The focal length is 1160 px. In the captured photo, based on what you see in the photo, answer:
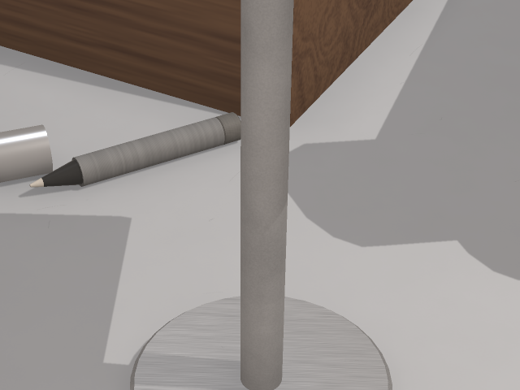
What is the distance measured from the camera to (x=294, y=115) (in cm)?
67.9

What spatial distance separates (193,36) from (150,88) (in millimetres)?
55

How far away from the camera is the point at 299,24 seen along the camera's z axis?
2.122ft

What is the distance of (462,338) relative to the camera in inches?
20.94

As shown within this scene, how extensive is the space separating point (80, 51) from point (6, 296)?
0.220 meters

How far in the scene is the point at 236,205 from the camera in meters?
0.614

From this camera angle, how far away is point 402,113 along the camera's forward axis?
69.2 centimetres

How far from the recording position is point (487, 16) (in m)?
0.797

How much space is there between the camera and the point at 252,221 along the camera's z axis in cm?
44.0

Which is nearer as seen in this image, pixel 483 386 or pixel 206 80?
pixel 483 386

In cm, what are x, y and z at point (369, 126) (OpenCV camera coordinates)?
(6.4, -4.0, 68.0)

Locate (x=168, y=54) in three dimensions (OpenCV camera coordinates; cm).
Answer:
(-5.5, -8.4, 68.9)

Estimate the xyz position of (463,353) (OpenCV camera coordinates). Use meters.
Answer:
(0.092, 0.072, 0.524)

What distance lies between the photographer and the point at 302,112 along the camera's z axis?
0.689 meters

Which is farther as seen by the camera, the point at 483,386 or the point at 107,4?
the point at 107,4

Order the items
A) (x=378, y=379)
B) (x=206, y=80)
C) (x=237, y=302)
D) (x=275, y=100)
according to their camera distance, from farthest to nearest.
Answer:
(x=206, y=80) → (x=237, y=302) → (x=378, y=379) → (x=275, y=100)

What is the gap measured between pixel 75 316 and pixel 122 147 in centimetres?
12.1

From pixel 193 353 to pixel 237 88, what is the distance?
21.4 cm

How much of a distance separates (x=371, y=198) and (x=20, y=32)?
0.266 meters

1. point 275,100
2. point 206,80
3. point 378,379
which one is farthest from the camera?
point 206,80

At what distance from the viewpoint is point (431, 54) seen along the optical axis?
29.59 inches

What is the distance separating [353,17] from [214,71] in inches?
3.98
